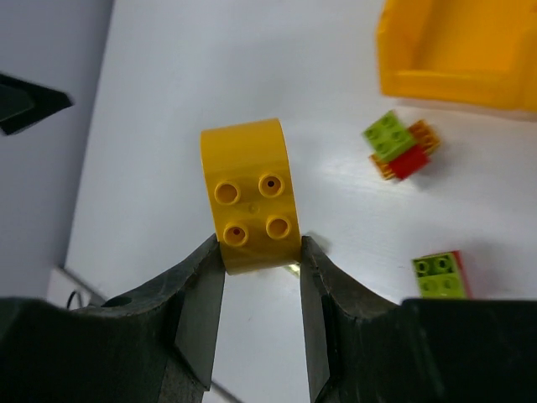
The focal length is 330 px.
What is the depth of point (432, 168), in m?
0.323
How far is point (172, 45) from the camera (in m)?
0.591
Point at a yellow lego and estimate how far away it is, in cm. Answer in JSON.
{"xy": [247, 172], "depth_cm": 12.7}
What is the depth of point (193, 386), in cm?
8.9
